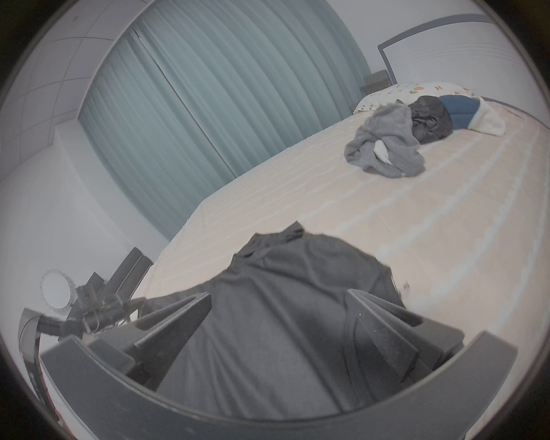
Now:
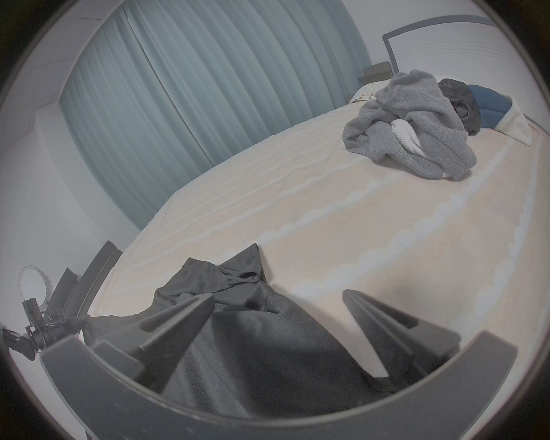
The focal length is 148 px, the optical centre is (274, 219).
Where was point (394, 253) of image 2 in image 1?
[366, 214]
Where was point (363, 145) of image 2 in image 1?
[358, 159]
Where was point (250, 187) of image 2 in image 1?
[283, 191]
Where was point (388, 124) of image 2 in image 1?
[373, 143]
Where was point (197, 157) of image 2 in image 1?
[221, 169]
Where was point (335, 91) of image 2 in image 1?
[339, 100]
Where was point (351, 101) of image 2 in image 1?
[355, 112]
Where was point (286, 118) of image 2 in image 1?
[297, 129]
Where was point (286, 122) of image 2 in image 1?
[297, 132]
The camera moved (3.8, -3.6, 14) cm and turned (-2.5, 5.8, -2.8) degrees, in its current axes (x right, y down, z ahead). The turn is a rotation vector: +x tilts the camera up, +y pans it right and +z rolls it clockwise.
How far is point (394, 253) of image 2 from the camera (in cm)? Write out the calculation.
Match in image 1: (366, 214)
Lens distortion: too large to triangulate
Depth by eye ~ 9.0 cm
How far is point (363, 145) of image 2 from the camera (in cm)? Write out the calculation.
Match in image 1: (358, 159)
Lens distortion: too large to triangulate
Depth by eye ~ 21.1 cm
